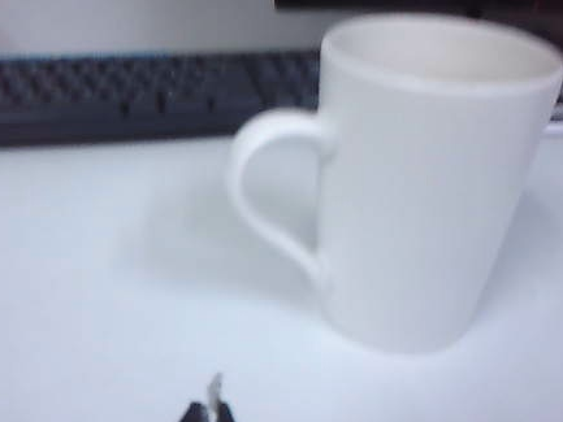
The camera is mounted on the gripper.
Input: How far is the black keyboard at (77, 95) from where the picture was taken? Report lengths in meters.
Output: 0.412
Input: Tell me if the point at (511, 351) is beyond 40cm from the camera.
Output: no
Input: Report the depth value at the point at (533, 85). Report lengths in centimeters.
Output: 18.5
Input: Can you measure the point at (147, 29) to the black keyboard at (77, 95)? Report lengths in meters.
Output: 0.198
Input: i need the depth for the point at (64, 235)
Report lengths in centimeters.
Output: 31.0
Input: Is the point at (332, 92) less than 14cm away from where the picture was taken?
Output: no
